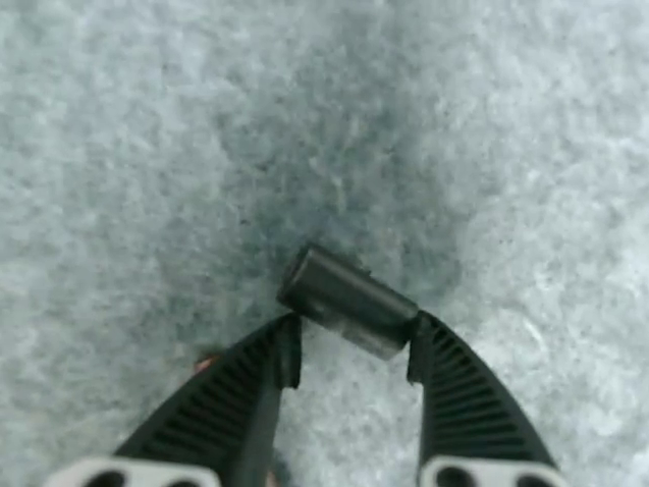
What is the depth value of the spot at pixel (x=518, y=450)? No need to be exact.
Around 8 centimetres
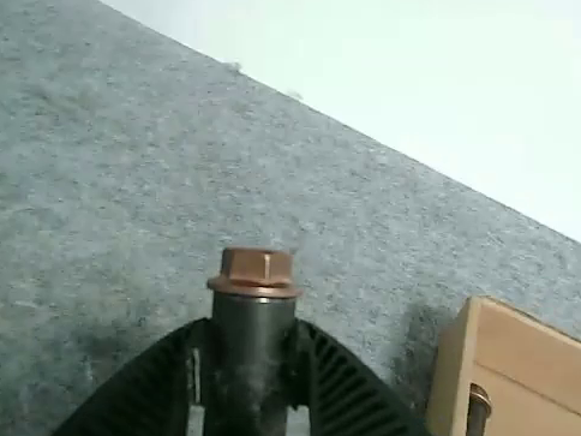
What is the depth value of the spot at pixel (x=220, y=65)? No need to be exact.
Around 49 centimetres
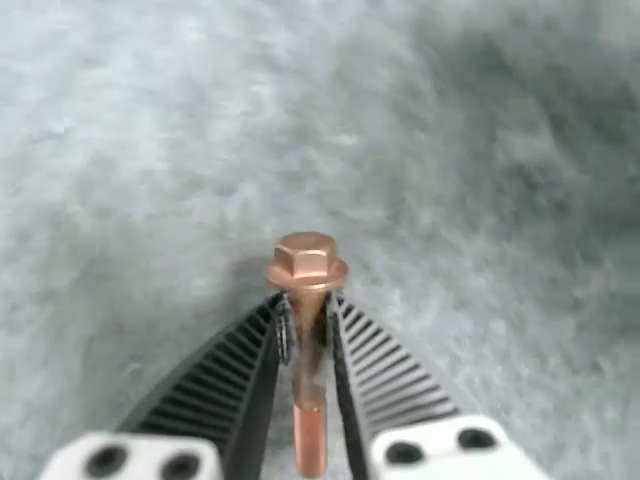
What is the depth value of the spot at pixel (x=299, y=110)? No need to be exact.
Around 16 centimetres
